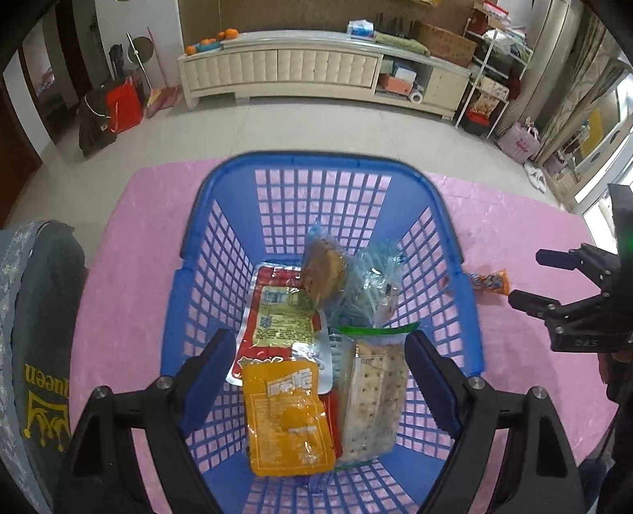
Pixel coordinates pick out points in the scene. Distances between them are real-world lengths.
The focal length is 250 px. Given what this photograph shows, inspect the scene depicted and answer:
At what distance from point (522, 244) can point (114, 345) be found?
0.623 metres

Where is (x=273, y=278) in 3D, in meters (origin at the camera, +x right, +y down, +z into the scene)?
(-0.045, 0.022, 0.260)

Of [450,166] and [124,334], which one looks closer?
[124,334]

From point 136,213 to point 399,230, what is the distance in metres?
0.358

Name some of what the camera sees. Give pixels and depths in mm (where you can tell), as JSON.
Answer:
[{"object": "cracker pack", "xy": [375, 401], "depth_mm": 157}, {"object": "grey cover", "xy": [36, 356]}, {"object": "blue basket", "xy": [315, 170], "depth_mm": 186}, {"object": "orange pouch", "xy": [288, 425], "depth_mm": 145}, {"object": "red-edged packet", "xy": [282, 312], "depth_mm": 229}]

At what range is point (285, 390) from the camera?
16.0 centimetres

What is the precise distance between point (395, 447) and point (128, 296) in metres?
0.333

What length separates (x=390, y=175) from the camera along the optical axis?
18.9 centimetres

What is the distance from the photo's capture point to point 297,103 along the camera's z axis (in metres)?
1.229

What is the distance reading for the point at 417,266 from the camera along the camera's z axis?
0.191 m

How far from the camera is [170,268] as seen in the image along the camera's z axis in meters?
0.261

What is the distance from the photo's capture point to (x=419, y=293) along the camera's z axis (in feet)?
0.601

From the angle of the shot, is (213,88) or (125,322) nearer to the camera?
(125,322)

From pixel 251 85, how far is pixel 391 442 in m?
1.559

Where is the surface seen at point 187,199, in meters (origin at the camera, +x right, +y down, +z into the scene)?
(-0.182, -0.083, 0.311)

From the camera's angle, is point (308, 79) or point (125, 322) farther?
point (308, 79)

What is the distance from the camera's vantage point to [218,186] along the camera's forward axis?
165 mm

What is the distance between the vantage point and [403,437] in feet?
0.524
